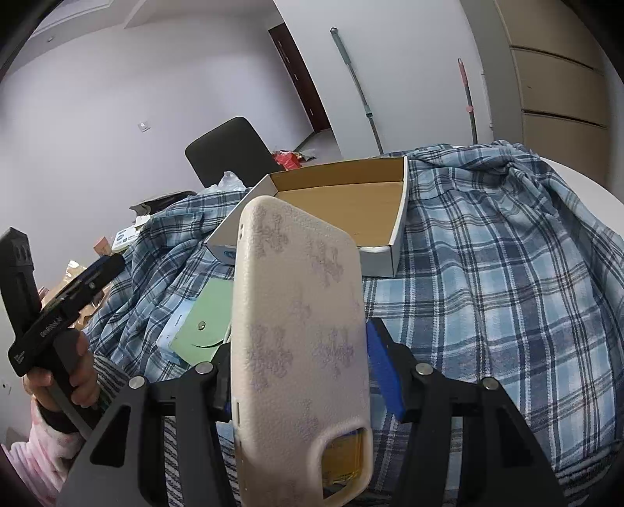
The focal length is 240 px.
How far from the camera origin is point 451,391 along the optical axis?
66 mm

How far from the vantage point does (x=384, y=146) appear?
4.054 ft

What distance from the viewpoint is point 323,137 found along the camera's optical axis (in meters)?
3.461

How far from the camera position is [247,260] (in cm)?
8.0

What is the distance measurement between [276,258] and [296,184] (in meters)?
0.336

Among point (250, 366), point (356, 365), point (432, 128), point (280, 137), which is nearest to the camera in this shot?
point (250, 366)

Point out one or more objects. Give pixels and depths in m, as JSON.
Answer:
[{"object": "blue plaid cloth", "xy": [488, 273], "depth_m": 0.168}, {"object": "cream phone case", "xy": [300, 332], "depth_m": 0.084}, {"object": "open cardboard box", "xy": [378, 259], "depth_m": 0.198}]

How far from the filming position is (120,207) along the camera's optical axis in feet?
4.085

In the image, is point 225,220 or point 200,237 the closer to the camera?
point 225,220

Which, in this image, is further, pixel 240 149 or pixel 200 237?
pixel 240 149

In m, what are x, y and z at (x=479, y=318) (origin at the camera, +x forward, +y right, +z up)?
(0.143, 0.125, -0.043)

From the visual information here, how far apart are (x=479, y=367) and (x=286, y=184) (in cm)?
38.5

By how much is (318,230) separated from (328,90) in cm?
136.9

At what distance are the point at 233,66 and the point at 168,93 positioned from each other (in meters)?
1.125

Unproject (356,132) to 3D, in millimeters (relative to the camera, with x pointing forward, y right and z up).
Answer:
(1236, 264, 747)

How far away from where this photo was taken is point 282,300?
8.3 cm

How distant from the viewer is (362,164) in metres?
0.326

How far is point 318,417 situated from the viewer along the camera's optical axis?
0.074m
